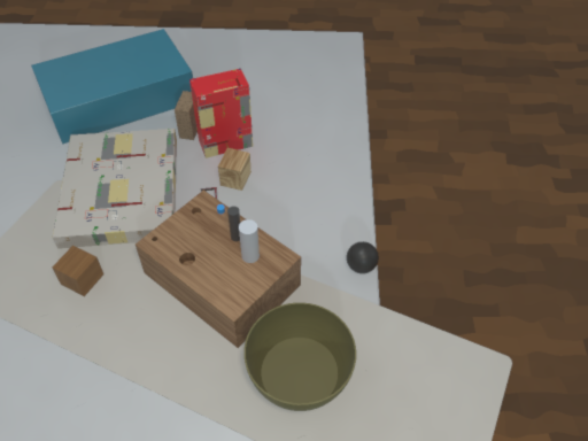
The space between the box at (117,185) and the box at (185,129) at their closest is 0.006 metres.
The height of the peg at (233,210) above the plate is 0.048 metres.
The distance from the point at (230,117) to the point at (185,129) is 0.086 metres.
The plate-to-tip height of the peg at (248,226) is 0.053 metres.
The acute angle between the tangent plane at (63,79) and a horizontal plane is 0 degrees.
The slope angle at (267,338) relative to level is 69 degrees.
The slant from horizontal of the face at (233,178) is 90 degrees.
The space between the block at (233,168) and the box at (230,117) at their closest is 0.028 metres.
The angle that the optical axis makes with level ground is 51 degrees.
